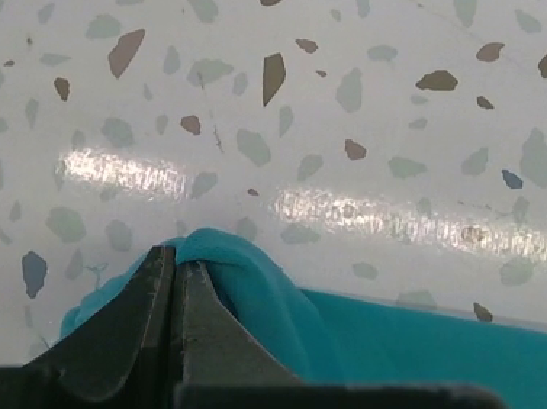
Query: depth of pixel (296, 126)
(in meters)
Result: 0.271 m
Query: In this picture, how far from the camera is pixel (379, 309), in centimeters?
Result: 26.5 cm
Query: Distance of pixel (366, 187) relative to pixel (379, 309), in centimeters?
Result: 5.6 cm
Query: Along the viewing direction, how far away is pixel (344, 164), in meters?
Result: 0.271 m
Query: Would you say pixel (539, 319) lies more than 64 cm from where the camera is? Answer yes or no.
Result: no
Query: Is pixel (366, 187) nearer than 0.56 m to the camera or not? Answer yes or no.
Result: yes
